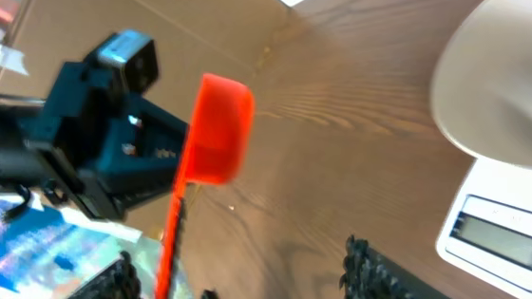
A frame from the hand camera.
[request] Tell me the name of whichever is farther from the gripper's fingertips, the empty red scoop at x=218, y=128 or the empty white bowl at x=490, y=81.
[reply] The empty white bowl
[request] Which lateral side of the fingertips, as seen in the photo, is the white scale at x=495, y=232 on?
[reply] Right
[request] On the screen, which way vertically is the white scale at x=495, y=232 from the empty white bowl at x=490, y=81? Up or down?
[reply] Down
[request] depth relative to the camera, the empty red scoop at x=218, y=128 vs the white scale at x=495, y=232: farther or closer?
[reply] Closer
